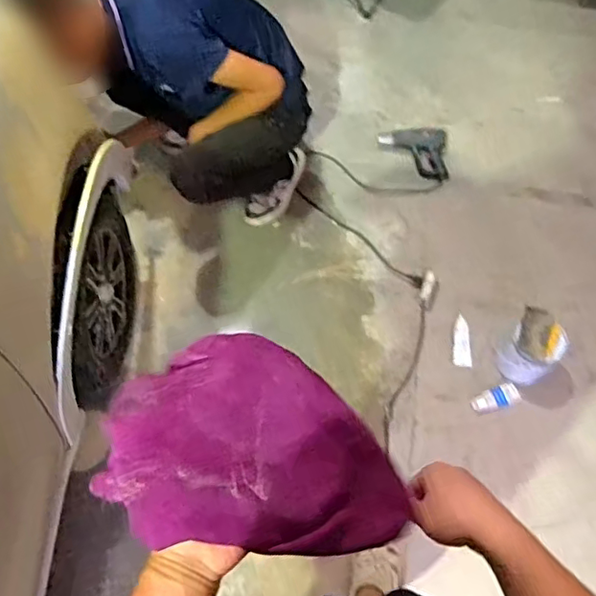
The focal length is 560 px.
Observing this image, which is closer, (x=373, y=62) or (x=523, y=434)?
(x=523, y=434)

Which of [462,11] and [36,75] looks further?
[462,11]

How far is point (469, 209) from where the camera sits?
1.731 m

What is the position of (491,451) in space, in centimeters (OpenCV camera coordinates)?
(48.4, 38.6, 140.7)

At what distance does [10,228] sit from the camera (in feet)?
2.809

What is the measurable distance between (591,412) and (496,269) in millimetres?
450

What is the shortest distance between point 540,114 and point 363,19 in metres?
0.748

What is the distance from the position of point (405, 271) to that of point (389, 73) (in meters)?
0.851

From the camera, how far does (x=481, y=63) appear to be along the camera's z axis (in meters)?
2.017

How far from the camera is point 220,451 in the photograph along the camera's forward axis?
47.7cm

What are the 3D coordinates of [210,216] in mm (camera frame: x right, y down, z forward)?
(-291, -272, 1859)

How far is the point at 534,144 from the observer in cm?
181.1

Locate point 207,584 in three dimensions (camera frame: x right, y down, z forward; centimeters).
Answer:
(-7.3, 23.2, 45.3)

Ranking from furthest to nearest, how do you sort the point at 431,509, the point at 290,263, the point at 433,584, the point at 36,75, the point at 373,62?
the point at 373,62 → the point at 290,263 → the point at 433,584 → the point at 36,75 → the point at 431,509

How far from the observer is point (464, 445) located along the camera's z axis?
4.647ft

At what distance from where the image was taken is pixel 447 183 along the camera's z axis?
1.786 meters

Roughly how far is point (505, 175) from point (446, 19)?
0.835m

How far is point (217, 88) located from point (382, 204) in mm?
640

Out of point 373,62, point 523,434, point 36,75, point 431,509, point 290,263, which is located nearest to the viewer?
point 431,509

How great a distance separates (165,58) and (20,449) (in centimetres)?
91.1

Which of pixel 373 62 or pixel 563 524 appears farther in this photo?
pixel 373 62

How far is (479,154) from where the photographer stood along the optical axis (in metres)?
1.814

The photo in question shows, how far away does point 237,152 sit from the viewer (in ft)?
4.777
